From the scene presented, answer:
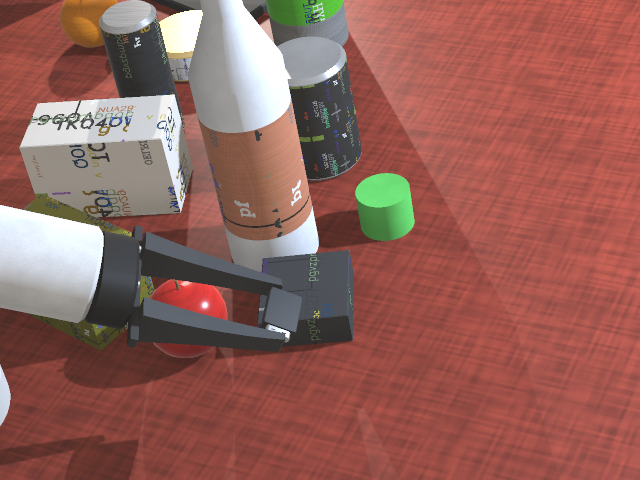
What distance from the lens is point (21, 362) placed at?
1.289 meters

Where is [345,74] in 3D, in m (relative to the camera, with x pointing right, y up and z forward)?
(0.022, 0.143, 1.368)

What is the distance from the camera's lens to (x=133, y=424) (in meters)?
1.215

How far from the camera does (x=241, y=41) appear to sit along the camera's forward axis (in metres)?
1.198

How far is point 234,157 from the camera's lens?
1.247 metres

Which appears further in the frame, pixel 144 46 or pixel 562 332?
pixel 144 46

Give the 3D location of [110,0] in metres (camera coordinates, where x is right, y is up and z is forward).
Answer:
(-0.215, 0.246, 1.622)

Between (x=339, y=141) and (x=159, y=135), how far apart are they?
0.520ft

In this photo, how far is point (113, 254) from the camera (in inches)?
42.51

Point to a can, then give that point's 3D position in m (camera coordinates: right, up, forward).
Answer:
(137,51), at (-0.164, 0.170, 1.423)

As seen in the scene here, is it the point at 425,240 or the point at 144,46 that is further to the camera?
the point at 144,46

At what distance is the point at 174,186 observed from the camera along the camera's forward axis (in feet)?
4.569

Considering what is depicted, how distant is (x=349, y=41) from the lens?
158.5 cm

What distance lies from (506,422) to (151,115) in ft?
1.435

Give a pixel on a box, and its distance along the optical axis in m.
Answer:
(319, 294), 1.255 m

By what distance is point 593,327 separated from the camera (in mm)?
1221

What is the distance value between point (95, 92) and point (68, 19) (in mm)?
90

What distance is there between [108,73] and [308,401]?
0.537 meters
